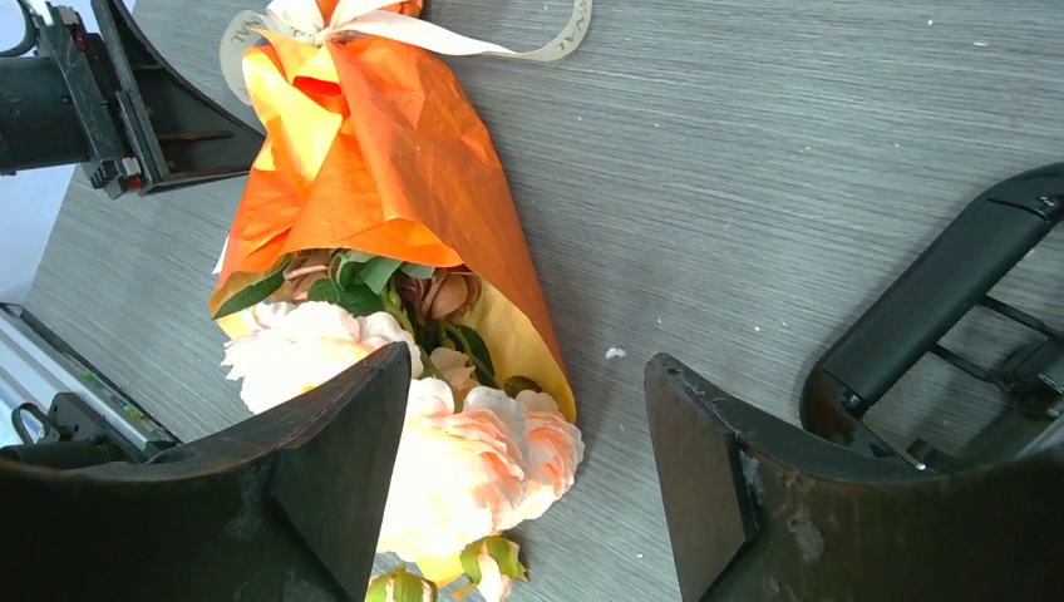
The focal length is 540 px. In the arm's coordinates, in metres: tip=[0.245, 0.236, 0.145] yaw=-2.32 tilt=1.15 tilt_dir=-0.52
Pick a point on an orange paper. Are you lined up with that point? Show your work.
Orange paper: pixel (404, 169)
Where the gripper would land if lowered vertically: (647, 389)
Error right in the picture ≈ -0.066 m
Error up in the picture ≈ 0.082 m
Picture right, in the arm's axes = (cos(yaw), sin(yaw)) = (cos(-2.32), sin(-2.32)) = (-0.681, -0.732)
Picture up, in the arm's axes = (-sin(yaw), cos(yaw)) = (0.732, -0.681)
Move = error right * picture right + error up * picture up = -0.066 * (-0.681, -0.732) + 0.082 * (0.732, -0.681) = (0.105, -0.008) m
Target = tip + move = (0.245, 0.236) + (0.105, -0.008) = (0.350, 0.228) m
Length of the move = sqrt(0.105^2 + (-0.008)^2) = 0.105 m
Lined up (within 0.02 m)? 0.105 >= 0.02, so no
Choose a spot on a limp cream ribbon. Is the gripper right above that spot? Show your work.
Limp cream ribbon: pixel (423, 34)
Where the gripper would land if lowered vertically: (647, 389)
Error right in the picture ≈ -0.102 m
Error up in the picture ≈ 0.192 m
Picture right, in the arm's axes = (cos(yaw), sin(yaw)) = (cos(-2.32), sin(-2.32)) = (-0.681, -0.732)
Picture up, in the arm's axes = (-sin(yaw), cos(yaw)) = (0.732, -0.681)
Move = error right * picture right + error up * picture up = -0.102 * (-0.681, -0.732) + 0.192 * (0.732, -0.681) = (0.210, -0.056) m
Target = tip + move = (0.245, 0.236) + (0.210, -0.056) = (0.455, 0.180) m
Length of the move = sqrt(0.210^2 + (-0.056)^2) = 0.217 m
Lined up (within 0.02 m)? 0.217 >= 0.02, so no
